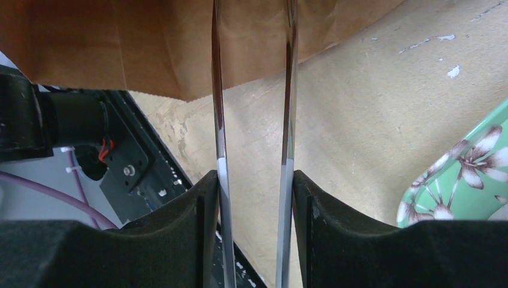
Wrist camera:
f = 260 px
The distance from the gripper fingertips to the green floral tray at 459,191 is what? Around 131 millimetres
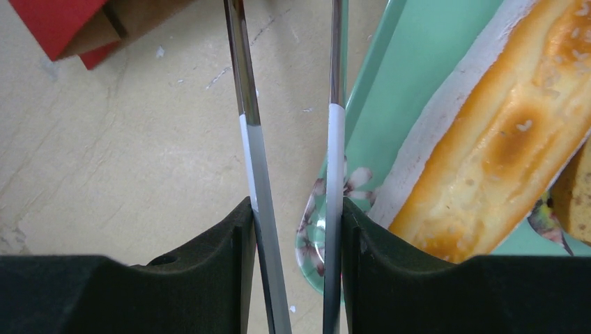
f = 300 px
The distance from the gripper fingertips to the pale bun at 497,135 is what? Around 103 millimetres
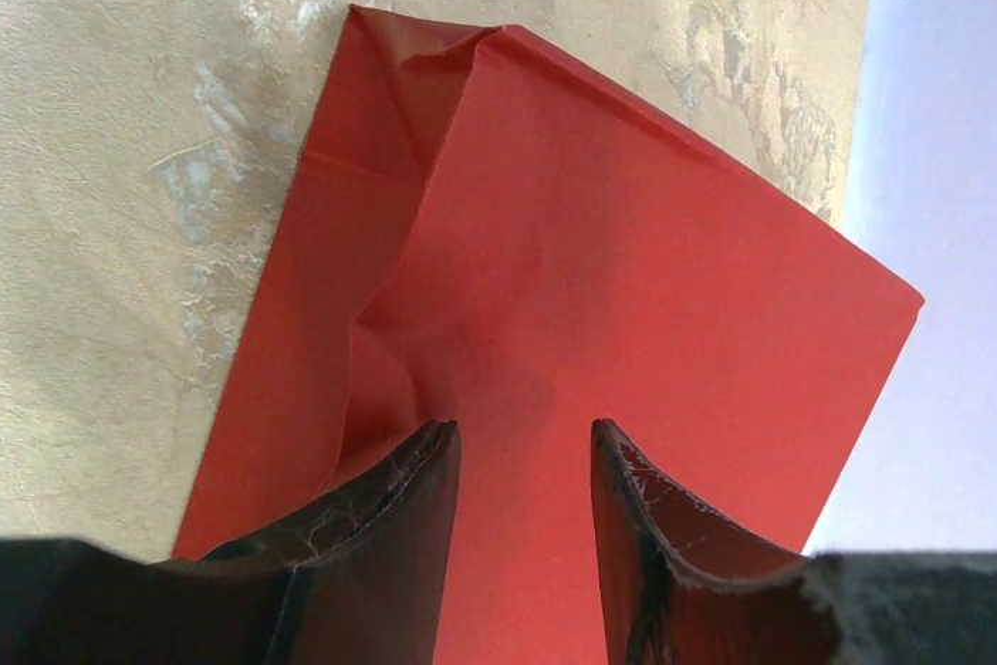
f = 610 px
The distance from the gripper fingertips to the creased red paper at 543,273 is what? Around 42 millimetres
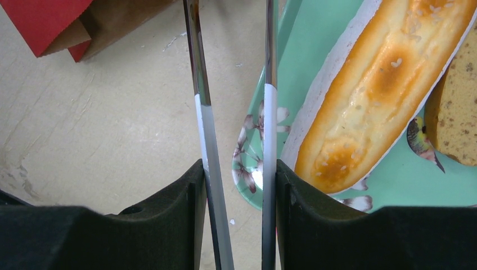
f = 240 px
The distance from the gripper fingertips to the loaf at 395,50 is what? Around 123 millimetres
